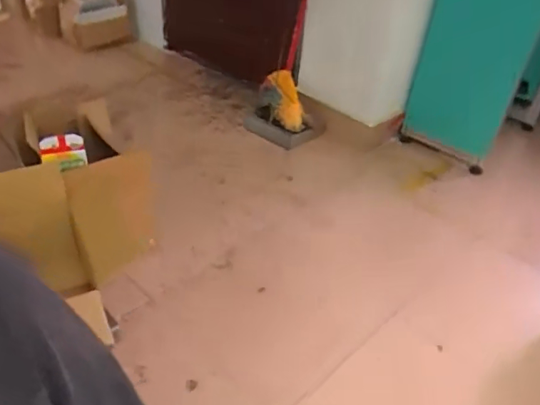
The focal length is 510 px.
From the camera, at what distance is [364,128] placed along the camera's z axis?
2.088 metres

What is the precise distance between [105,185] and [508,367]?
43.39 inches

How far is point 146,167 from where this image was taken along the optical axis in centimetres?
128.1

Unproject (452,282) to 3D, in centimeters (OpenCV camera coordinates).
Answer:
(52.1, 23.2, 149.7)

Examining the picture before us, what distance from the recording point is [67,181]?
4.038ft

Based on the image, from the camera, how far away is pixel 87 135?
4.405 ft

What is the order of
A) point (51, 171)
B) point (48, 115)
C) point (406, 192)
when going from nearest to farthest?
point (51, 171) < point (48, 115) < point (406, 192)

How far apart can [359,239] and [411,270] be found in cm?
21.4

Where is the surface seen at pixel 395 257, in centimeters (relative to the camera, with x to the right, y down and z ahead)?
(38.9, 17.2, 161.8)

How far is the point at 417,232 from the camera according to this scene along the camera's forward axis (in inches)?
67.11

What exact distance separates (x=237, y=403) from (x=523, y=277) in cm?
91.6

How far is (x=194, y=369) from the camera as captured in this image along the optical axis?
125.8 centimetres

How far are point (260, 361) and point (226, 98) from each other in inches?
48.97

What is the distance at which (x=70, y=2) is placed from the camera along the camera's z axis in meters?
2.501

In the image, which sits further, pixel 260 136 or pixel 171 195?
pixel 260 136

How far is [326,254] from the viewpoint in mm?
1646

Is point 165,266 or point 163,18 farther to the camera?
point 163,18

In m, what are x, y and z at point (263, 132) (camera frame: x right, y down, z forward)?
(-0.029, -0.274, 2.019)

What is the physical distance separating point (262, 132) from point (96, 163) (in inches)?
34.41

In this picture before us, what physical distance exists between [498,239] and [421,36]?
72.9cm

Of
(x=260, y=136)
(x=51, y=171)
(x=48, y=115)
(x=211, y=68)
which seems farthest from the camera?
(x=211, y=68)

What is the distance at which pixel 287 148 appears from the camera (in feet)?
6.660
